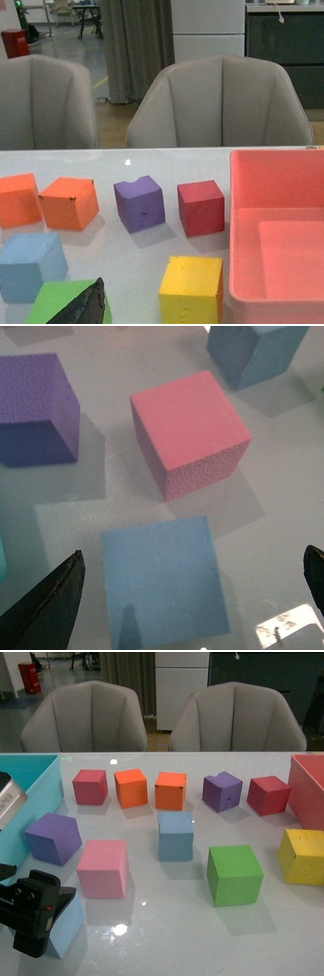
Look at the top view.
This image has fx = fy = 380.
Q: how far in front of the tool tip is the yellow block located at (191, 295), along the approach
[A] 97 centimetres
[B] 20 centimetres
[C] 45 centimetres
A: [B] 20 centimetres
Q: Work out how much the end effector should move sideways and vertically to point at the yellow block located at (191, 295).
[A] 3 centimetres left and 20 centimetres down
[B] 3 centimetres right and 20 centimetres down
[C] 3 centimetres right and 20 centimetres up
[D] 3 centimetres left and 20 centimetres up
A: [A] 3 centimetres left and 20 centimetres down
